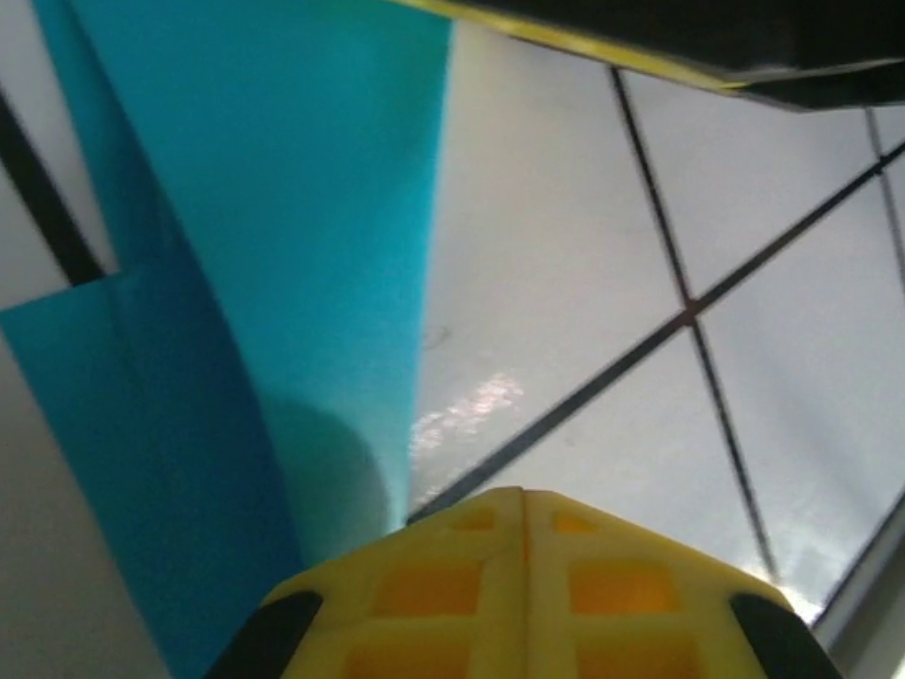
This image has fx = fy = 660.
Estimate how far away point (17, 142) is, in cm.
7.6
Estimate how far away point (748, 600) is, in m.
0.063
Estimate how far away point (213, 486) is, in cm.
8.8
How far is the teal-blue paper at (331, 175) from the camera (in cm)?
10.2
